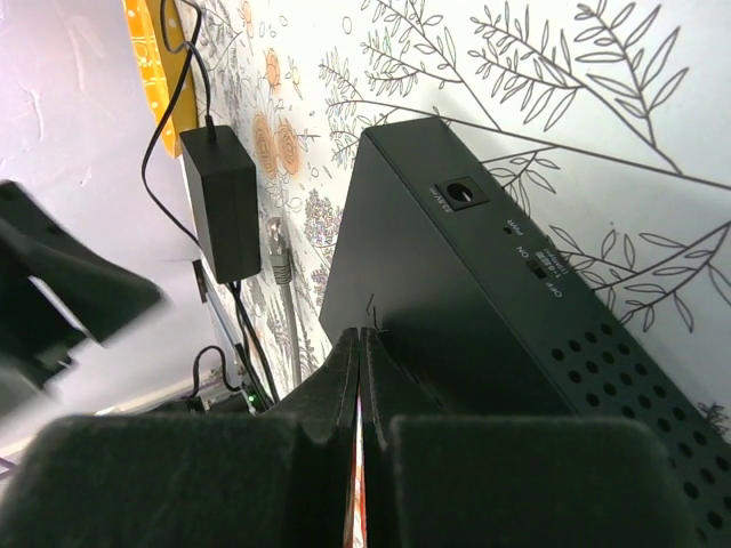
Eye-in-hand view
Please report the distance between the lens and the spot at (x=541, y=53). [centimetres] 9.4 cm.
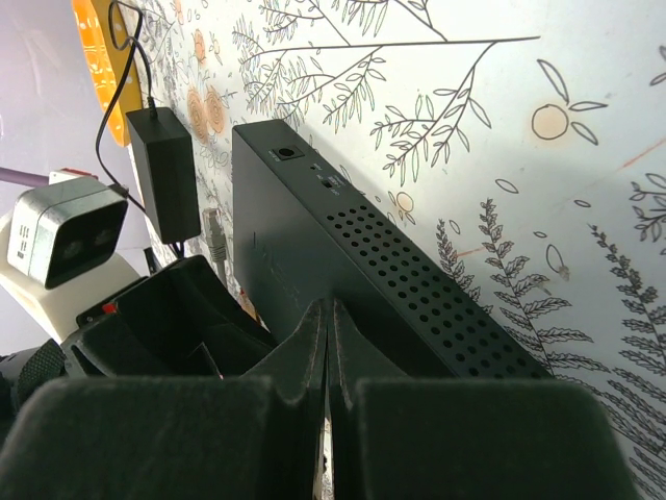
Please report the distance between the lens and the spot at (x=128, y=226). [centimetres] 72.6 cm.
